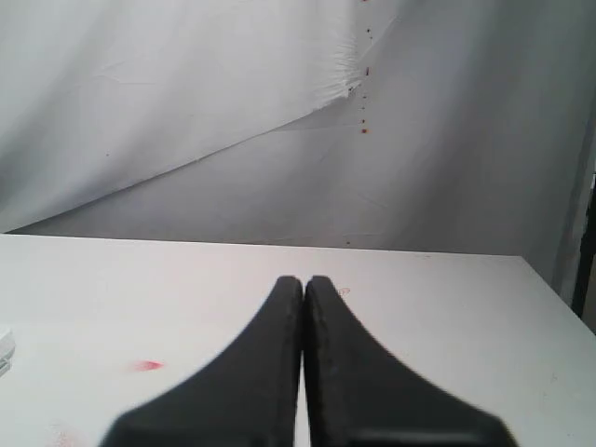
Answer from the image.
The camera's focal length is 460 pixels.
**Find the depth of pixel column 15, row 119. Measure in inches.**
27.3 inches.

**Tell me if pixel column 452, row 14 is nearer to the camera than 10 inches. (yes/no)**
No.

**In this photo, does pixel column 392, row 170 lie less than 50 inches from the point the shot was taken from? (yes/no)**
Yes.

**What's the range from the camera to pixel column 367, row 169, in inches?**
28.0 inches.

**Work out how far pixel column 440, row 50 is from pixel column 392, row 170. Measure in inches.**
7.2 inches.

**Calculate the distance from pixel column 15, row 119 to pixel column 411, row 53. Measure in inches.**
23.2 inches.

**What's the depth of pixel column 401, row 201 in this frame, in inches?**
28.7 inches.

**Quick one: depth of pixel column 411, row 53, in inches?**
25.7 inches.

